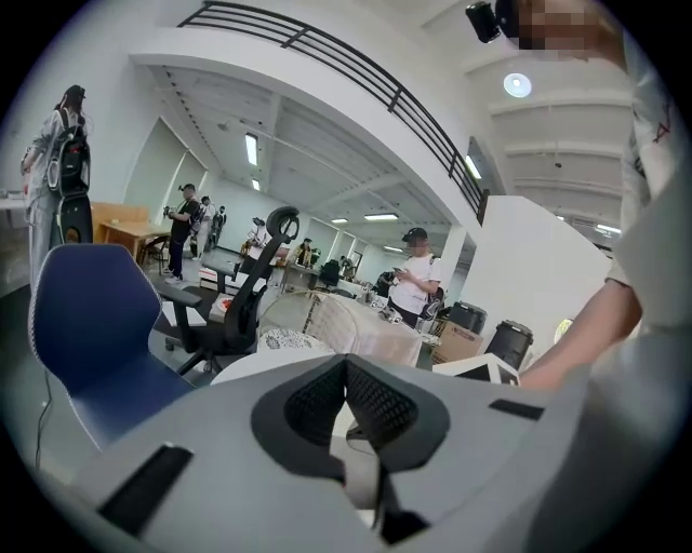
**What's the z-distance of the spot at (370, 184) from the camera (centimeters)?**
That's 285 centimeters.

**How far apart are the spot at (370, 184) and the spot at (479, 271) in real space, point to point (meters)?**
roughly 2.88 meters

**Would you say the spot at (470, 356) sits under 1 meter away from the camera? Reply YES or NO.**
NO.

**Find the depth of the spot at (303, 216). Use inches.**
The spot at (303, 216) sits about 211 inches away.

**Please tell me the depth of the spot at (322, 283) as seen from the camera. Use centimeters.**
Looks like 529 centimeters.

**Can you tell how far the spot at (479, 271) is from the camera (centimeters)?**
About 288 centimeters.

